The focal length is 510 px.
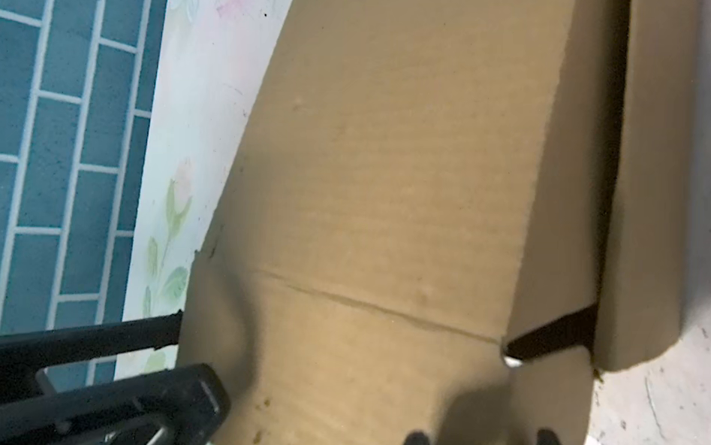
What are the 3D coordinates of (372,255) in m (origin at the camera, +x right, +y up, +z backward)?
(0.005, -0.007, -0.130)

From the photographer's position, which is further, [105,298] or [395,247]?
[105,298]

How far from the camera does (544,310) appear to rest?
0.099 meters

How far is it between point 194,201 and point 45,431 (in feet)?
1.123

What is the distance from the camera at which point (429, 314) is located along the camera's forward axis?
0.358 feet

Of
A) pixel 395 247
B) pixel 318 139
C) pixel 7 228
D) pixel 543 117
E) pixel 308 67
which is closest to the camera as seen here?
pixel 543 117

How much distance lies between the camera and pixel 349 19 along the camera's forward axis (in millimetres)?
175

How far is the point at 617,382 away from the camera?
16.0 cm

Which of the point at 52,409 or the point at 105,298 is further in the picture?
the point at 105,298

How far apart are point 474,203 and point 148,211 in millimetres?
512

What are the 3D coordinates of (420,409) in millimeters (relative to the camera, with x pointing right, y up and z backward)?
(14, -35, -106)

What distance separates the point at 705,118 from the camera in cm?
13.8

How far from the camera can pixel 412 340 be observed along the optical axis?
0.111m

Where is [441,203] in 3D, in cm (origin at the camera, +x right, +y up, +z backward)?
(2.0, 0.4, -11.6)

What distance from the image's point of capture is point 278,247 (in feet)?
0.546

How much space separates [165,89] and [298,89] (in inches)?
16.53

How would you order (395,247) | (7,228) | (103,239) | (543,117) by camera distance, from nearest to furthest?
(543,117)
(395,247)
(7,228)
(103,239)

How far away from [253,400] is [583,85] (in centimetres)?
11.8

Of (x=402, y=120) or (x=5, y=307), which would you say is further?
(x=5, y=307)

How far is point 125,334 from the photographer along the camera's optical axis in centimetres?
21.5

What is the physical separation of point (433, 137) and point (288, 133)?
0.073 metres

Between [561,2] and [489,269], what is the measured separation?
0.190ft

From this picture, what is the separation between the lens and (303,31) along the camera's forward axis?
0.199 metres
